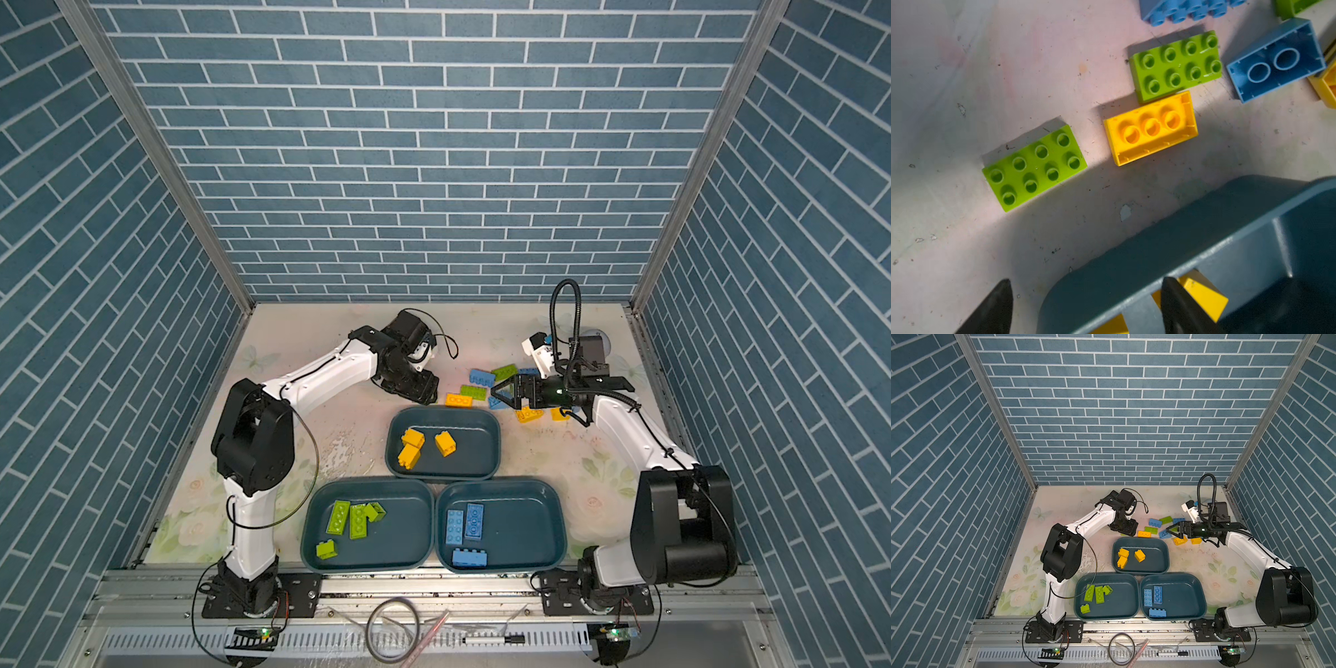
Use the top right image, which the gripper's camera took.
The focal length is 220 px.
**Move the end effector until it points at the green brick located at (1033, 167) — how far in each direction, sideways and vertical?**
Left: 1.3 inches; up: 0.5 inches.

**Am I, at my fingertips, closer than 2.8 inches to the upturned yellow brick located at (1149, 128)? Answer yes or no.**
No.

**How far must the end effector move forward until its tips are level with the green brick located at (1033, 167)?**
2.9 inches.

